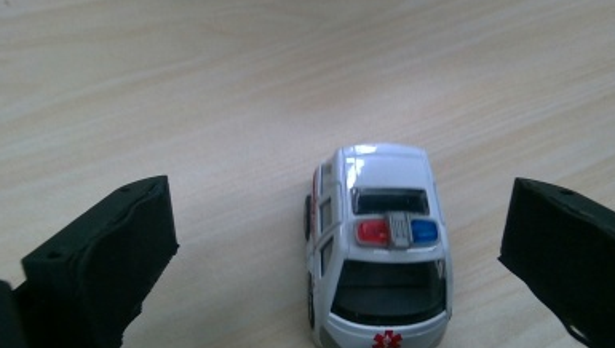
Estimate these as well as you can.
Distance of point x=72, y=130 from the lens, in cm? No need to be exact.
15
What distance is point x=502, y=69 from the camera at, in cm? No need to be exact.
18
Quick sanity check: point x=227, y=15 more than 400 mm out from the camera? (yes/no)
No.
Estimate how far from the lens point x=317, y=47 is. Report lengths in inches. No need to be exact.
7
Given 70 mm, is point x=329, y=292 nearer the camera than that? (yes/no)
No.
